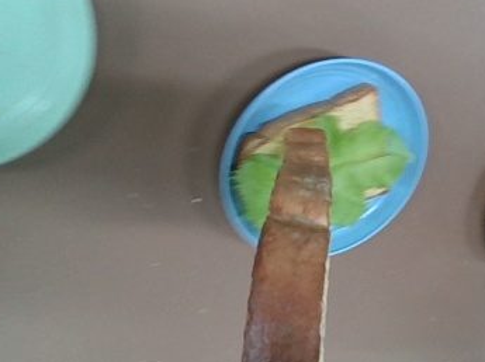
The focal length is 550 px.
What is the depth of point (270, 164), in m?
0.453
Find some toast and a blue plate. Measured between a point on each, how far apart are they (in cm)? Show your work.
Toast: pixel (291, 282), depth ~ 13.2 cm
Blue plate: pixel (402, 131), depth ~ 52.4 cm
Difference in the image plane ~ 12.1 cm
Depth difference = 52.4 - 13.2 = 39.2 cm
Distance = sqrt(difference in the image plane**2 + depth difference**2) = sqrt(12.1**2 + 39.2**2) = 41.0 cm
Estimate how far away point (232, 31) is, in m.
0.422
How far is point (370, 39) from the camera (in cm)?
47.5
